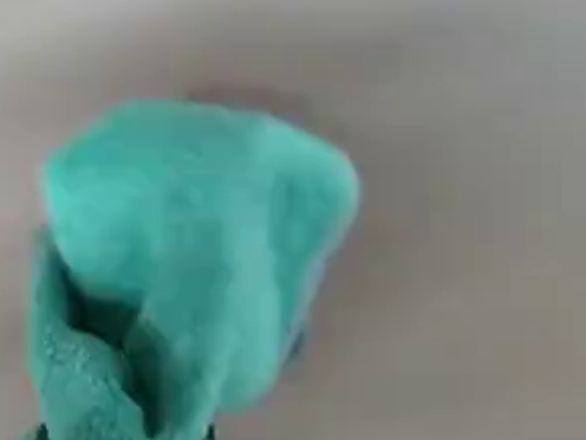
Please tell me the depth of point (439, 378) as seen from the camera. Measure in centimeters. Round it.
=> Approximately 29 centimeters.
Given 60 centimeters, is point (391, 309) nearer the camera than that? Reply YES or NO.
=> YES.
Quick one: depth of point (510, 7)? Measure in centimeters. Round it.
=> Approximately 24 centimeters.
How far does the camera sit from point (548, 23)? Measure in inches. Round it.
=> Approximately 10 inches.
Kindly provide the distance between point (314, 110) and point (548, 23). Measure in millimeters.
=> Approximately 74 millimeters.
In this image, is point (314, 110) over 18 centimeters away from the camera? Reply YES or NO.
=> YES.
